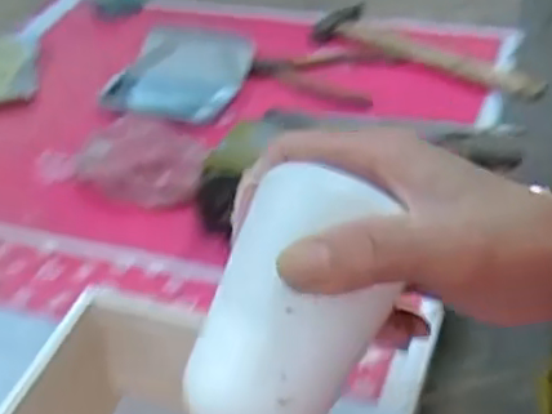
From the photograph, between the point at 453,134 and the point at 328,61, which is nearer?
the point at 453,134

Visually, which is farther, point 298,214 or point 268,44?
point 268,44

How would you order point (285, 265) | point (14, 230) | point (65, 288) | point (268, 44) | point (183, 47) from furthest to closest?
point (268, 44)
point (183, 47)
point (14, 230)
point (65, 288)
point (285, 265)

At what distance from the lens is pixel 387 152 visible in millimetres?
303

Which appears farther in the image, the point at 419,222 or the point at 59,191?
the point at 59,191

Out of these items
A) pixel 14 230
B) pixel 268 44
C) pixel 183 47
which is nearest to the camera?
pixel 14 230

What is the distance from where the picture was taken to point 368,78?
774 mm

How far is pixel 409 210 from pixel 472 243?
24mm

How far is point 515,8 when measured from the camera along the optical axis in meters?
1.525

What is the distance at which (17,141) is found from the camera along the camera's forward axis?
2.425 feet

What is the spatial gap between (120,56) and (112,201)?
9.13 inches

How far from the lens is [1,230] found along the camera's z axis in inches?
25.22

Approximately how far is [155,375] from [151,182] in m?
0.219

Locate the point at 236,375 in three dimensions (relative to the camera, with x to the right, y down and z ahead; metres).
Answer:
(-0.013, 0.057, 0.270)

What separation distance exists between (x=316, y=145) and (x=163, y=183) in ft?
1.163

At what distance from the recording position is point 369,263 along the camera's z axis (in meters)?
0.263

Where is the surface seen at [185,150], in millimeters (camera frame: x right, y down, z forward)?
(-78, -49, 674)

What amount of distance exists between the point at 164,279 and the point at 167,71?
0.848 ft

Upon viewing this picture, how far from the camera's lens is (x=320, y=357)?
0.272 metres

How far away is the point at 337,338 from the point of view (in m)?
0.272

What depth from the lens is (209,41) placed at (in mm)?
774

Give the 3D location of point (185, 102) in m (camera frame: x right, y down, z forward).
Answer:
(-0.086, -0.099, 0.747)

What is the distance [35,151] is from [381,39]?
360mm
